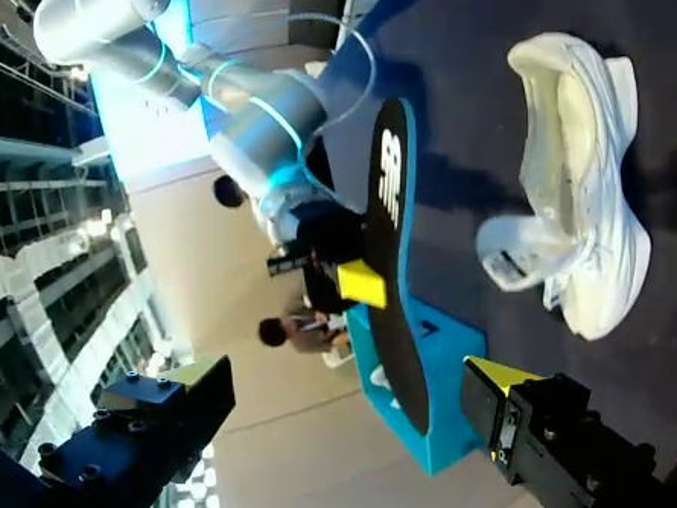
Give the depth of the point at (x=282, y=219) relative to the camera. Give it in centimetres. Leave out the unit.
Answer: 36.3
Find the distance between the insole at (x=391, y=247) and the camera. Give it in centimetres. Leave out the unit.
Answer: 19.5
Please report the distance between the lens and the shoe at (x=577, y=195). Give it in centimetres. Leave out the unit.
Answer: 17.6
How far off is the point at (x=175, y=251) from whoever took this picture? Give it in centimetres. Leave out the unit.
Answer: 219.2
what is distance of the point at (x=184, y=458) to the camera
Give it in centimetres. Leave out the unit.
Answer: 6.7
